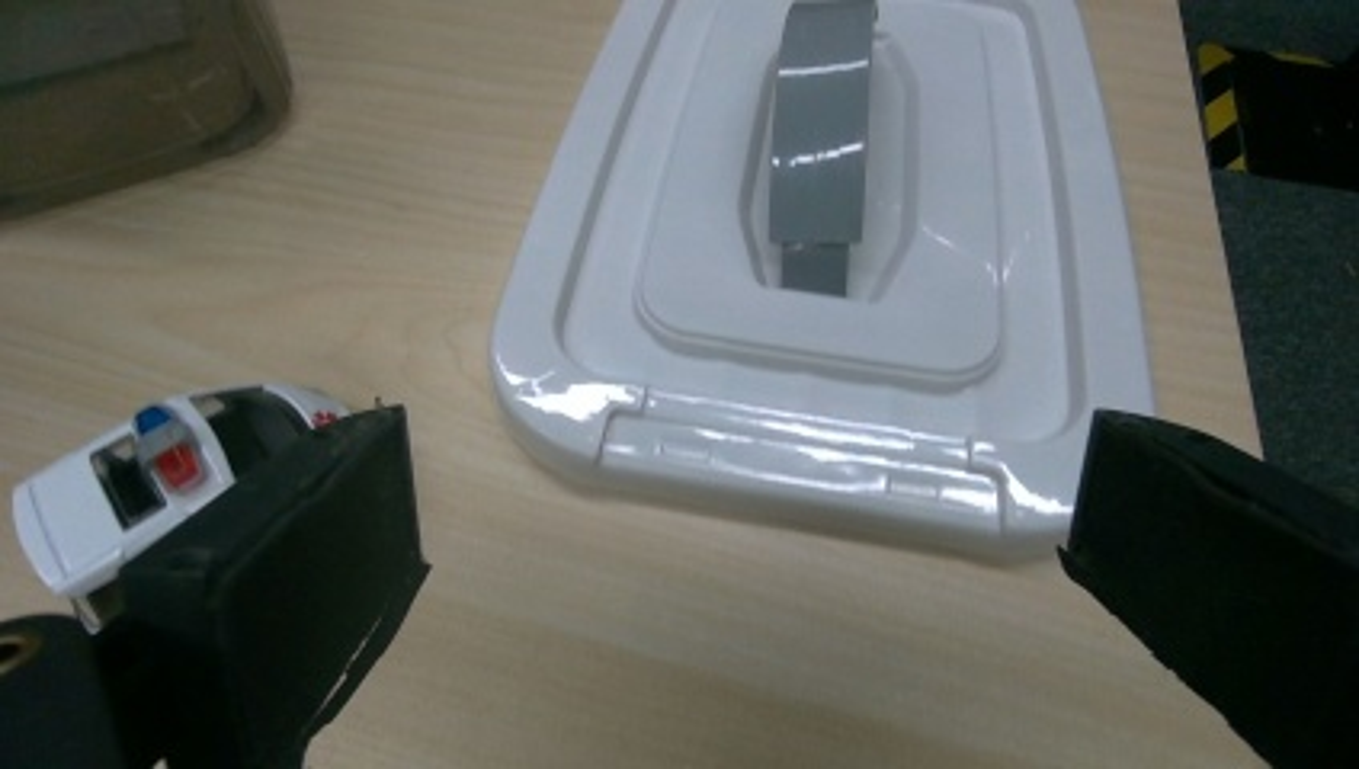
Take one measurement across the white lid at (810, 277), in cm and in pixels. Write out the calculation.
Actual size ≈ 17.1 cm
Edges: (511, 277), (1133, 277)
Apparent size = 1133 − 511 = 622 px
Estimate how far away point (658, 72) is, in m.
0.244
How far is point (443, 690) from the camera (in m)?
0.148
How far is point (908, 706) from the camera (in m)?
0.145
